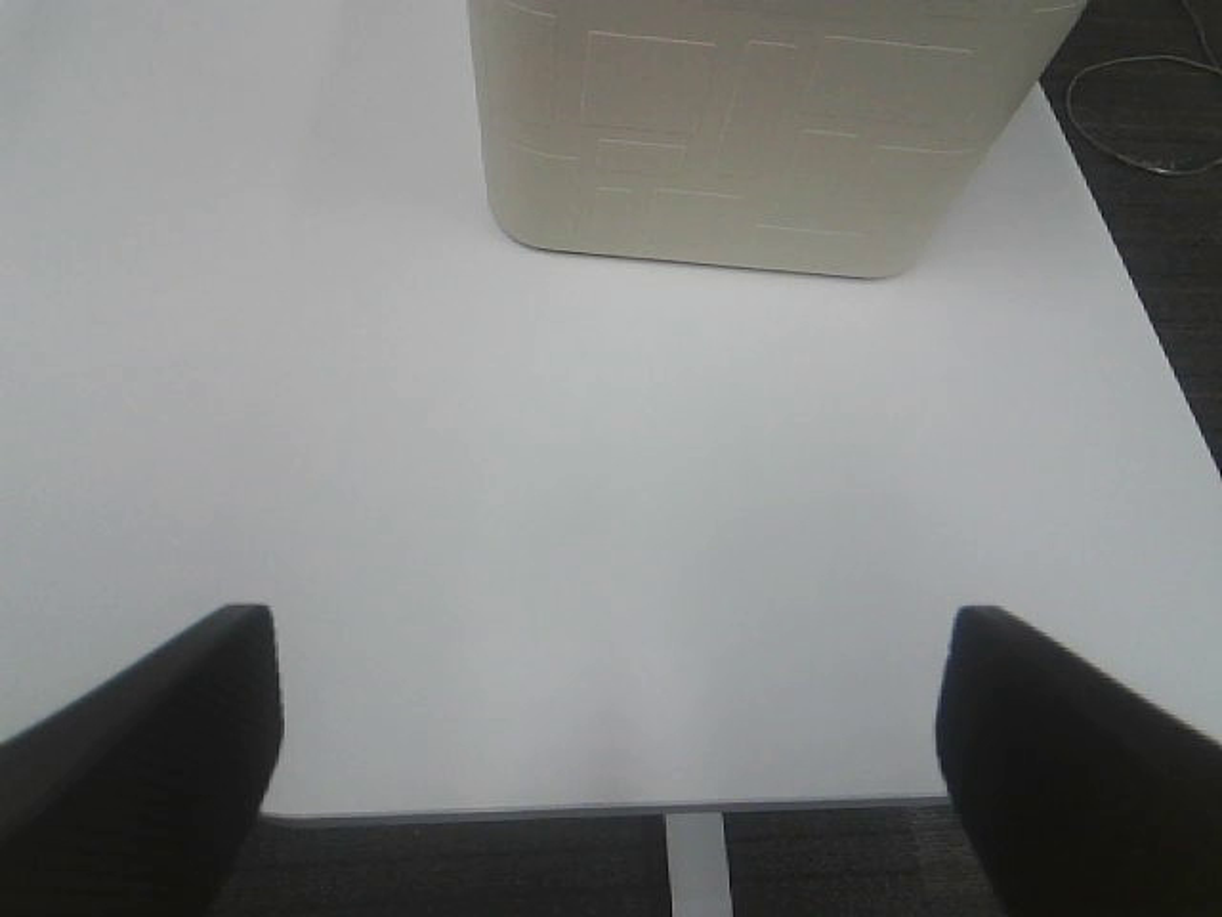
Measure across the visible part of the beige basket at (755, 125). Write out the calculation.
Real size ≈ 20.1 cm
Opposite edges: (482, 139), (995, 139)
Apparent size = 995 - 482 = 513 px
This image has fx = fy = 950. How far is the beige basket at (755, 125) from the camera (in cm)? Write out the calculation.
Distance = focal length · real size / apparent size = 950 · 20.1 / 513 = 37.2 cm
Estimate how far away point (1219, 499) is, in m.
0.42
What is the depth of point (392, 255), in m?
0.45
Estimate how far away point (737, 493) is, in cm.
39.1
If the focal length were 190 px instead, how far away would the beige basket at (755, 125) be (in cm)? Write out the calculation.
Distance = focal length · real size / apparent size = 190 · 20.1 / 513 = 7.4 cm
